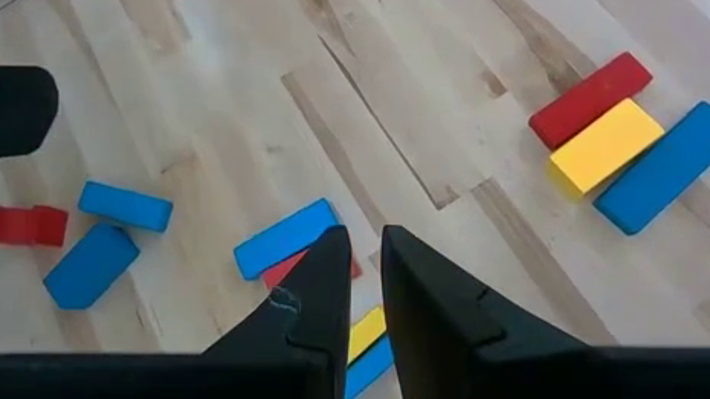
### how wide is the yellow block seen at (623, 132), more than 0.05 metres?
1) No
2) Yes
1

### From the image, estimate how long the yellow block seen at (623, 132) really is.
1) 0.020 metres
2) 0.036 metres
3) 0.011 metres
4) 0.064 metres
4

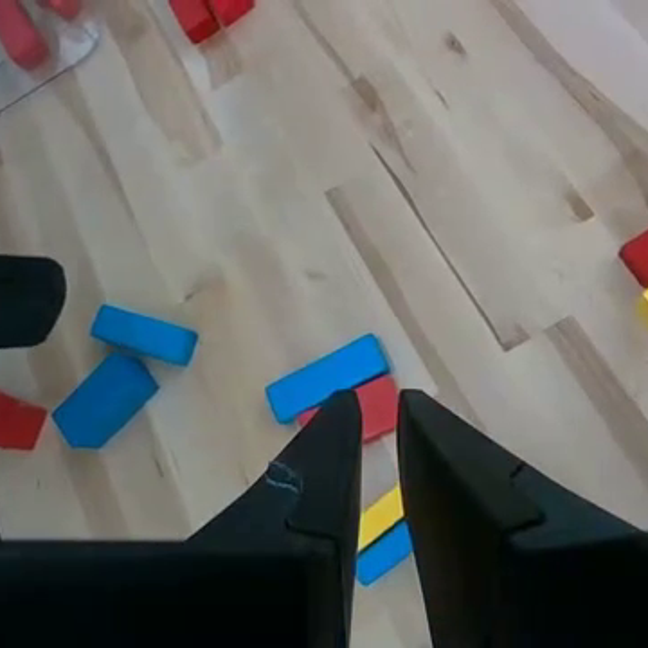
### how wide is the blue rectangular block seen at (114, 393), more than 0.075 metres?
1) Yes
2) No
2

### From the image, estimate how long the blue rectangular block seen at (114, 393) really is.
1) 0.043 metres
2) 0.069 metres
2

